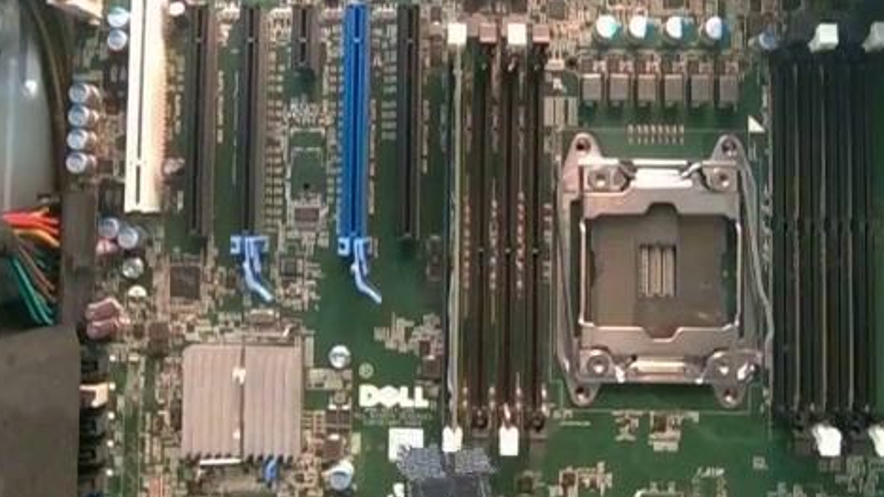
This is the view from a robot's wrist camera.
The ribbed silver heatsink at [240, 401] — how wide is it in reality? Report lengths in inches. I'd say 1.8 inches.
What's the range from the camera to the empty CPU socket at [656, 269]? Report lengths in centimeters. Maybe 28.3 centimeters.
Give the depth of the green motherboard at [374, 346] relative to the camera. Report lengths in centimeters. Close to 28.7 centimeters.
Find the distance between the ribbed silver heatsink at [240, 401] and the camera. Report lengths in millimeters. It's 282 millimeters away.
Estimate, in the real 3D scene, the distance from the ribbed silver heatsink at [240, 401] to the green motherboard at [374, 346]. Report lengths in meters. That's roughly 0.055 meters.
